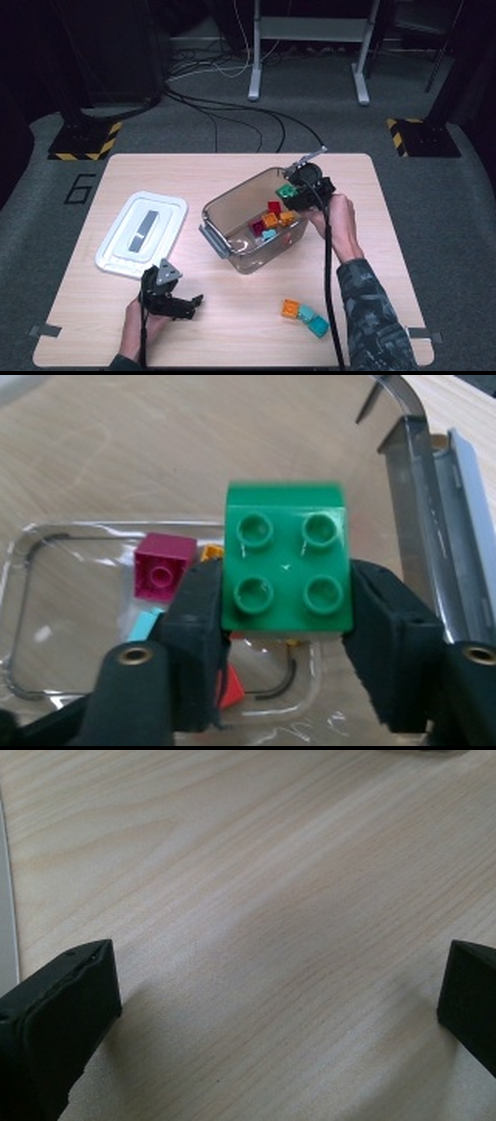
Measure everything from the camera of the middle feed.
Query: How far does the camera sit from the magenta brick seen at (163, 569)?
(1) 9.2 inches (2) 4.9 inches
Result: (1) 9.2 inches
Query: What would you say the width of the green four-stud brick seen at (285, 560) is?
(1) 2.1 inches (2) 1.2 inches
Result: (2) 1.2 inches
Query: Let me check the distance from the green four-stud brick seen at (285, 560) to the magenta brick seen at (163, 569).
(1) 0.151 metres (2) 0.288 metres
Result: (1) 0.151 metres
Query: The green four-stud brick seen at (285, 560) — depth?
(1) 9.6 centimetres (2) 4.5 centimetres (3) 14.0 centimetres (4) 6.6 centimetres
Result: (1) 9.6 centimetres
